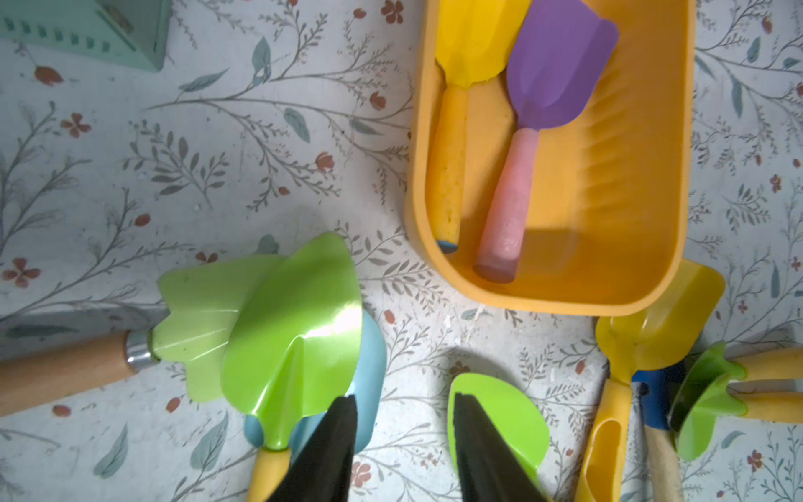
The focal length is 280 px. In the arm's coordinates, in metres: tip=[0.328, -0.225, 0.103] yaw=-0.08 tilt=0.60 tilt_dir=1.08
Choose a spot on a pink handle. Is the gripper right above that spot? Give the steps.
Pink handle: at (494, 267)
Going straight down, the gripper lands at: (366, 347)
Gap right in the image ≈ 0.070 m
Gap up in the image ≈ 0.046 m
Image right, in the arm's axes = (cos(yaw), sin(yaw)) = (cos(-0.08), sin(-0.08)) = (0.997, -0.080)
Image up, in the arm's axes = (-sin(yaw), cos(yaw)) = (0.080, 0.997)
Move = gap right · image right + gap up · image up = 0.070 · (0.997, -0.080) + 0.046 · (0.080, 0.997) = (0.073, 0.040) m
Target = tip + move = (0.328, -0.225) + (0.073, 0.040) = (0.401, -0.185) m
Distance to move = √(0.073² + 0.040²) = 0.083 m
Lined up (within 0.02 m)? 0.083 ≥ 0.02, so no
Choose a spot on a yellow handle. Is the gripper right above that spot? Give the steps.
Yellow handle: at (603, 462)
Going straight down, the gripper lands at: (366, 347)
Gap right in the image ≈ 0.169 m
Gap up in the image ≈ -0.085 m
Image right, in the arm's axes = (cos(yaw), sin(yaw)) = (cos(-0.08), sin(-0.08)) = (0.997, -0.080)
Image up, in the arm's axes = (-sin(yaw), cos(yaw)) = (0.080, 0.997)
Move = gap right · image right + gap up · image up = 0.169 · (0.997, -0.080) + (-0.085) · (0.080, 0.997) = (0.162, -0.098) m
Target = tip + move = (0.328, -0.225) + (0.162, -0.098) = (0.490, -0.323) m
Distance to move = √(0.162² + (-0.098)²) = 0.189 m
Lined up (within 0.02 m)? 0.189 ≥ 0.02, so no
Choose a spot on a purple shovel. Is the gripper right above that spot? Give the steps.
Purple shovel: at (564, 46)
Going straight down, the gripper lands at: (366, 347)
Gap right in the image ≈ 0.140 m
Gap up in the image ≈ 0.196 m
Image right, in the arm's axes = (cos(yaw), sin(yaw)) = (cos(-0.08), sin(-0.08)) = (0.997, -0.080)
Image up, in the arm's axes = (-sin(yaw), cos(yaw)) = (0.080, 0.997)
Move = gap right · image right + gap up · image up = 0.140 · (0.997, -0.080) + 0.196 · (0.080, 0.997) = (0.155, 0.184) m
Target = tip + move = (0.328, -0.225) + (0.155, 0.184) = (0.483, -0.041) m
Distance to move = √(0.155² + 0.184²) = 0.241 m
Lined up (within 0.02 m)? 0.241 ≥ 0.02, so no
